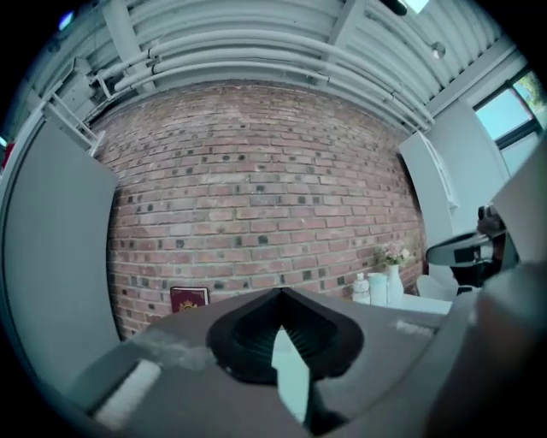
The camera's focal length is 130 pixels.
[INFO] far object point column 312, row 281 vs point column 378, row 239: Point column 378, row 239
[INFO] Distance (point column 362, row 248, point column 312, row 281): 13 inches
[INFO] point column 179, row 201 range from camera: 20 inches
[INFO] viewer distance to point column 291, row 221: 23 inches
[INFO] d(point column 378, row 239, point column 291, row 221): 22 inches
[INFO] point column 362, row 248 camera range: 25 inches
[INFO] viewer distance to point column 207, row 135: 23 inches
